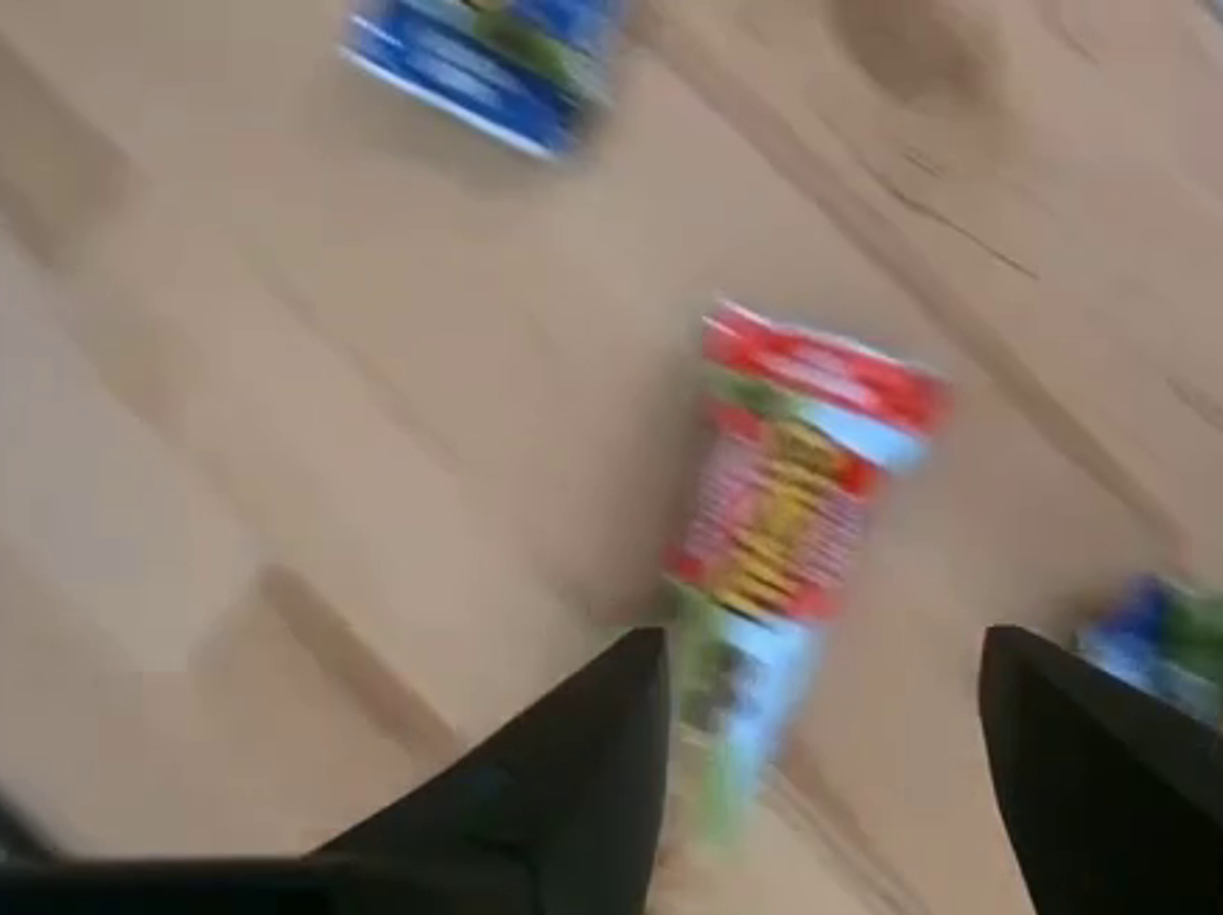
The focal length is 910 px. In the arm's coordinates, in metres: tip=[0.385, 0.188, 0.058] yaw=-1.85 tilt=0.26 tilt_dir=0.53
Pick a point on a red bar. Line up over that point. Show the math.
Red bar: pixel (765, 572)
Going straight down, the gripper lands at: (855, 551)
Offset right in the image ~ -0.014 m
Offset up in the image ~ -0.002 m
Image right, in the arm's axes = (cos(yaw), sin(yaw)) = (cos(-1.85), sin(-1.85)) = (-0.276, -0.961)
Image up, in the arm's axes = (-sin(yaw), cos(yaw)) = (0.961, -0.276)
Move = offset right * image right + offset up * image up = -0.014 * (-0.276, -0.961) + (-0.002) * (0.961, -0.276) = (0.002, 0.014) m
New position = tip + move = (0.385, 0.188) + (0.002, 0.014) = (0.387, 0.202) m
Distance to move = sqrt(0.002**2 + 0.014**2) = 0.014 m
Lined up before moving (within 0.02 m)? 0.014 < 0.02, so yes
